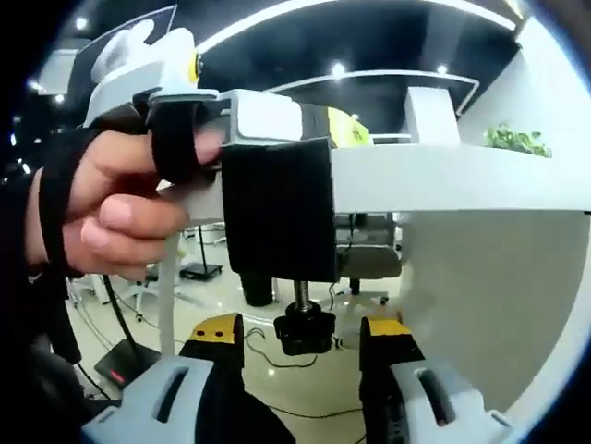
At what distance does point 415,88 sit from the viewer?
2.23m

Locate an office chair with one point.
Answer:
(365, 254)

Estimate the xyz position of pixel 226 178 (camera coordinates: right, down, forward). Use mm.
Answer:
(-36, -20, 83)

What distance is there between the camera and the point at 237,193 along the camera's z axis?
0.08 m

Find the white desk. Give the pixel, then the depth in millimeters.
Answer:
[434,180], 55 millimeters

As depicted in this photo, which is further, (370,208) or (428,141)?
(428,141)

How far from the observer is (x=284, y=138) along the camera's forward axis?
79 millimetres

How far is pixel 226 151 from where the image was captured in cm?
7.8

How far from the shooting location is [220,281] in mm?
1828

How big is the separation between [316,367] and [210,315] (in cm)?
86.8

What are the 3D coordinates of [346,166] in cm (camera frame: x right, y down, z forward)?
(1.5, -2.1, 6.7)

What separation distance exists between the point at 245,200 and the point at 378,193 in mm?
54

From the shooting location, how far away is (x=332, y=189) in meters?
0.07

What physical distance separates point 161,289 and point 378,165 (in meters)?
0.71

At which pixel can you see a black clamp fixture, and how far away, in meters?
[277, 207], 0.076 meters

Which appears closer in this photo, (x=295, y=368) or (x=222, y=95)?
(x=222, y=95)

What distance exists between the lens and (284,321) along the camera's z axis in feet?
0.32

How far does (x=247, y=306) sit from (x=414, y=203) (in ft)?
4.99

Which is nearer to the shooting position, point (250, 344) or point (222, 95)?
point (222, 95)

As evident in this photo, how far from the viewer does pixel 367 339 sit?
7.4cm
